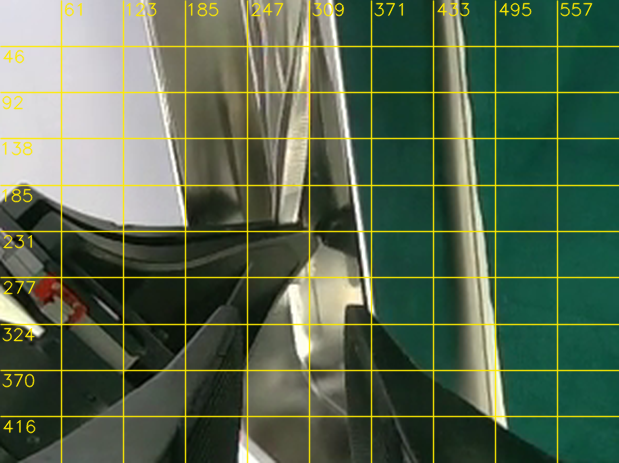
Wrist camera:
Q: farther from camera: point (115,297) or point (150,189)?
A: Point (150,189).
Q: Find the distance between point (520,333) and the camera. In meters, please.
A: 0.238 m.
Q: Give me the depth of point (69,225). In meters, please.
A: 0.267 m.
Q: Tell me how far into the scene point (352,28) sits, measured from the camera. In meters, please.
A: 0.211 m.
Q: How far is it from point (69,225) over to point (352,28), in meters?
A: 0.119 m.
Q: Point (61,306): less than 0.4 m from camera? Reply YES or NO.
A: YES.
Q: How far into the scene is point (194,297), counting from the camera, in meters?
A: 0.301 m.
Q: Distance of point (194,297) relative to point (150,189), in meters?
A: 0.253 m.
